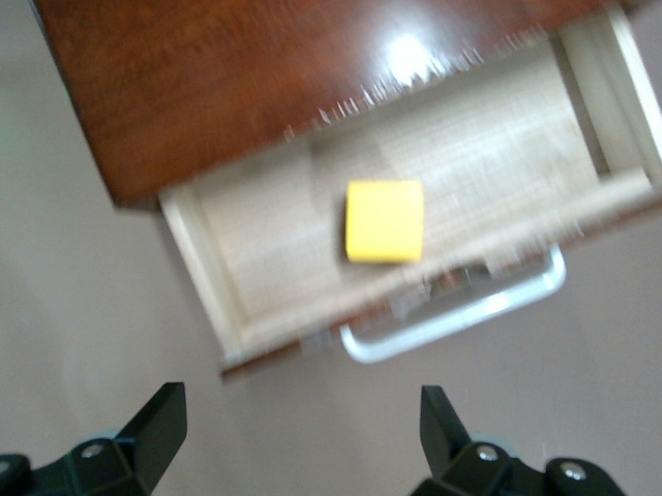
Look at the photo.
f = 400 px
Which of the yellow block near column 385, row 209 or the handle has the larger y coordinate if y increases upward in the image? the yellow block
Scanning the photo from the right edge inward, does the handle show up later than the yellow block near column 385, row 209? no
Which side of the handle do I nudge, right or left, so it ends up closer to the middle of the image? right
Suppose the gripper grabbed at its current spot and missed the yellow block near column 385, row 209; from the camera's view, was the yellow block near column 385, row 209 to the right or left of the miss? right
